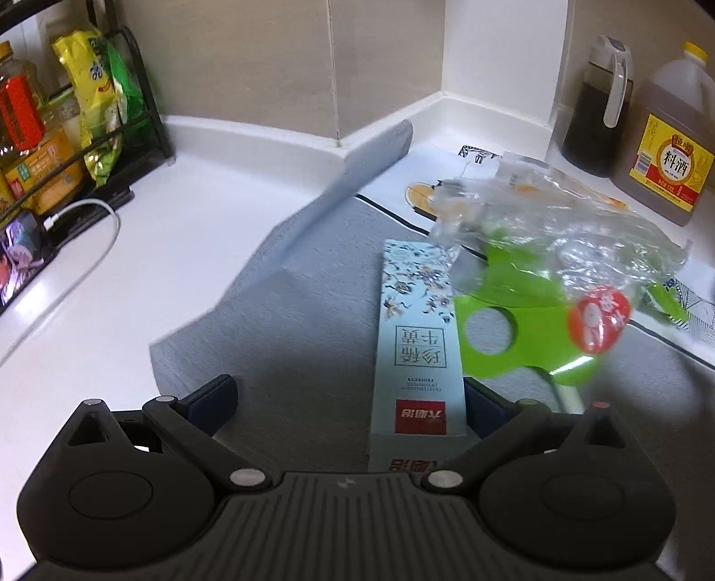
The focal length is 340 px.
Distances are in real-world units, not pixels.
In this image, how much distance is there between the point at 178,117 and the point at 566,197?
462 millimetres

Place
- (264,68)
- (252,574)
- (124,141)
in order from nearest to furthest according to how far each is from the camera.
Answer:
(252,574)
(264,68)
(124,141)

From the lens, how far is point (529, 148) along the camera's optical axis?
363 millimetres

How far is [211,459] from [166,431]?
0.019 metres

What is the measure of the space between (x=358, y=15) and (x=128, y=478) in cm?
30.9

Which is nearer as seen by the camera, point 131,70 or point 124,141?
point 131,70

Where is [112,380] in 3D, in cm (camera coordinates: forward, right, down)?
(18.9, -17.6, 6.4)

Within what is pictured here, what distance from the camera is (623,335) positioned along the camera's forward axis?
0.624 ft

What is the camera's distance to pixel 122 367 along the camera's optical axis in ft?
0.642

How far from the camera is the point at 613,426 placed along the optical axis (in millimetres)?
68

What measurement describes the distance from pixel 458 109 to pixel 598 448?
0.431 metres

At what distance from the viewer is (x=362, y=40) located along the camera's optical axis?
0.739 ft

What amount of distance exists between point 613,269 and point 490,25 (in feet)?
1.066

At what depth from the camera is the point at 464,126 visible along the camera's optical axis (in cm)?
39.3

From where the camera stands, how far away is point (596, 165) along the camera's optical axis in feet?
1.171

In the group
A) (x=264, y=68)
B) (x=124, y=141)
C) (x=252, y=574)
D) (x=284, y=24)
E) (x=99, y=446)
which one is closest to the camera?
(x=252, y=574)

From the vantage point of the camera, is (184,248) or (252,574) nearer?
(252,574)

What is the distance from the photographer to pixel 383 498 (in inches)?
2.12

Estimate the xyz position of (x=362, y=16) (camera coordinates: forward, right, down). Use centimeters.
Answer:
(20.9, 0.6, -22.7)

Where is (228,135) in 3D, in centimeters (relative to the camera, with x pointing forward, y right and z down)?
(32.6, -14.2, -17.3)

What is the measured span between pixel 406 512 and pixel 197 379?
5.00 inches

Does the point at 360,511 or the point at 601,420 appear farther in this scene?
the point at 601,420

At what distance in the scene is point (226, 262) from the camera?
0.262m
